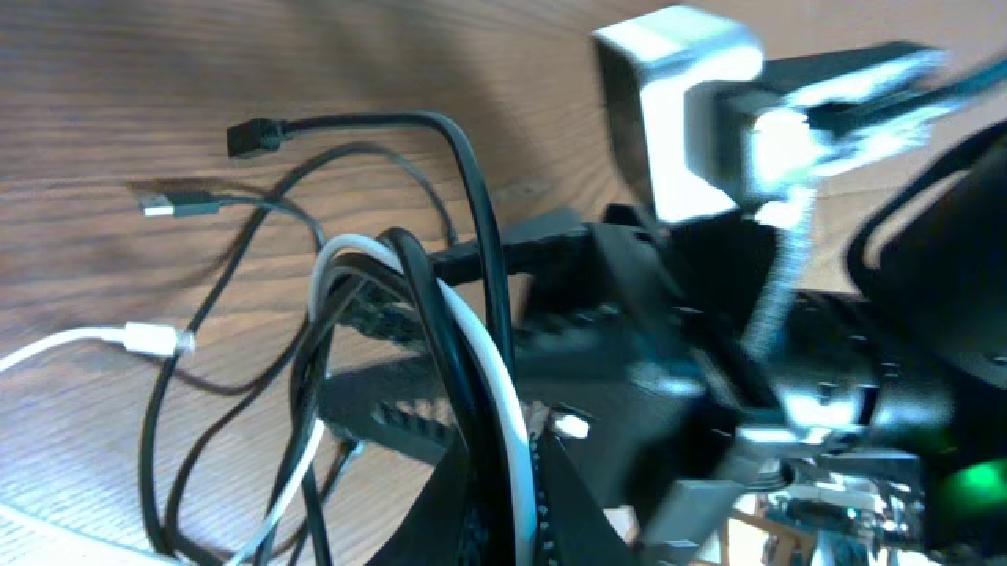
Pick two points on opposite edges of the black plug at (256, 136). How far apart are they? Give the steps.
Physical span ~ 3.1 cm
Edge pixels: (226, 139), (283, 135)
Span in pixels = sqrt((283 - 226)**2 + (139 - 135)**2) = 57 px
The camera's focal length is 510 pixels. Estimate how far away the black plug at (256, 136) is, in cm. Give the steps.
Depth = focal length * physical span / span in pixels = 510 * 3.1 / 57 = 27.7 cm
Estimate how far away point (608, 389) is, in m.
0.12
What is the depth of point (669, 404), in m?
0.12
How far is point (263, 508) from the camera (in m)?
0.29
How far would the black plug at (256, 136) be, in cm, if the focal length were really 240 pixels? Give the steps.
Depth = focal length * physical span / span in pixels = 240 * 3.1 / 57 = 13.1 cm
